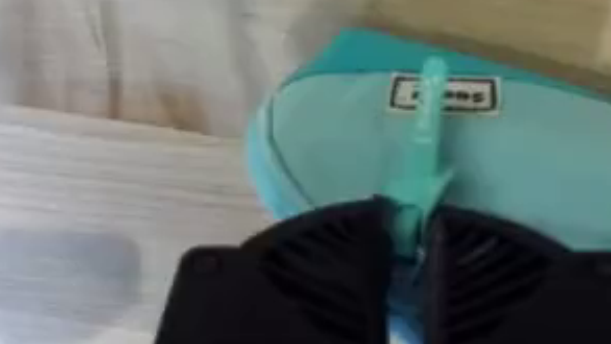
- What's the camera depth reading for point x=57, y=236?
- Approx. 32.0 centimeters.
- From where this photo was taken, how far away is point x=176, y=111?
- Approx. 29.1 centimeters.
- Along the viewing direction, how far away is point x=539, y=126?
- Approx. 21.1 centimeters.
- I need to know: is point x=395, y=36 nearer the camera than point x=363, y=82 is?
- No.
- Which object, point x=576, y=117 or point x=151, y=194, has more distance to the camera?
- Point x=151, y=194.
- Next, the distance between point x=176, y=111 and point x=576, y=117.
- Approx. 14.8 centimeters.
